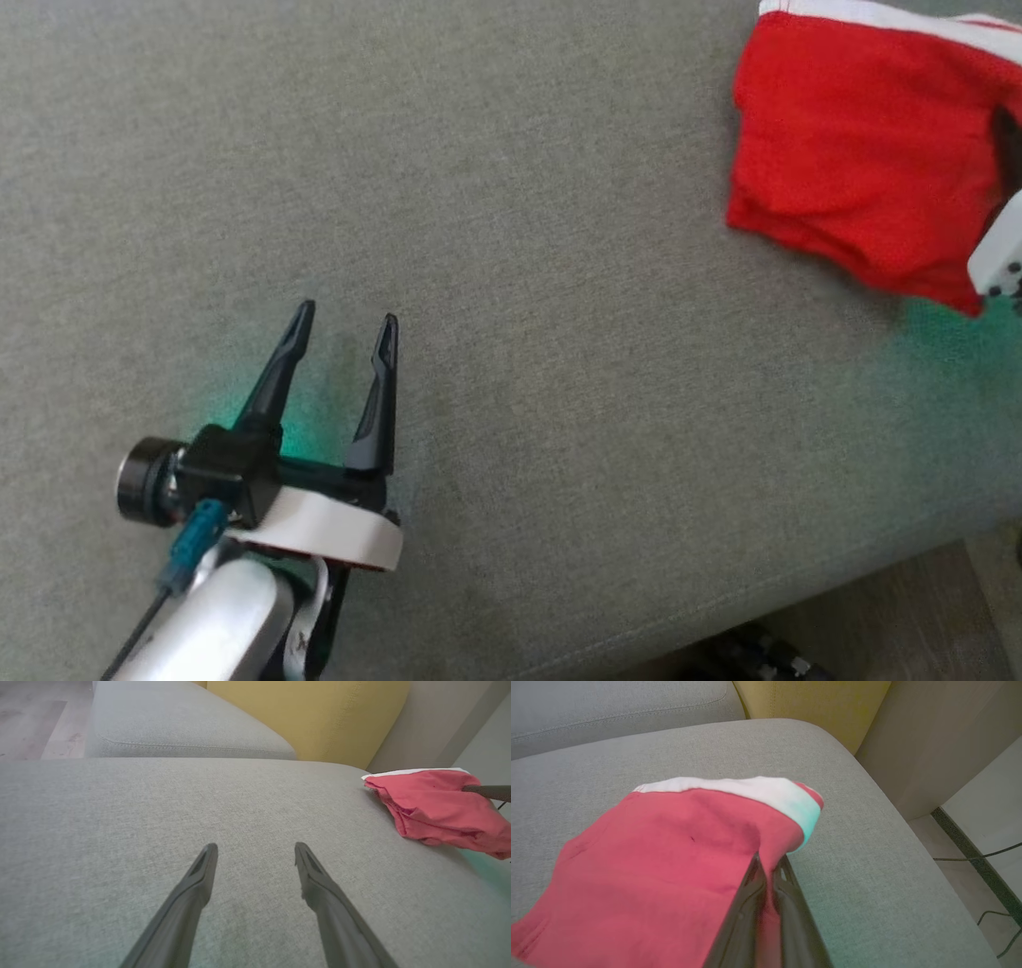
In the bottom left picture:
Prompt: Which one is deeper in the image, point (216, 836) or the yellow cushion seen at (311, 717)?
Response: The yellow cushion seen at (311, 717)

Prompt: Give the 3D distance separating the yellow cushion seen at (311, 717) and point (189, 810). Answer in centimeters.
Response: 61.8 cm

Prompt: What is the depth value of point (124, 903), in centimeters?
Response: 11.0 cm

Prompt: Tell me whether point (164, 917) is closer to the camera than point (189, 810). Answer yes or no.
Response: Yes

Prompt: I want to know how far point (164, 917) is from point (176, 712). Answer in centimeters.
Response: 59.8 cm

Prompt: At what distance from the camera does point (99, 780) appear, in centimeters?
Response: 19.2 cm

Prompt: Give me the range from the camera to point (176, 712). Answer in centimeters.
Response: 51.1 cm

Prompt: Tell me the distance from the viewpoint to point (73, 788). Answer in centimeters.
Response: 17.5 cm

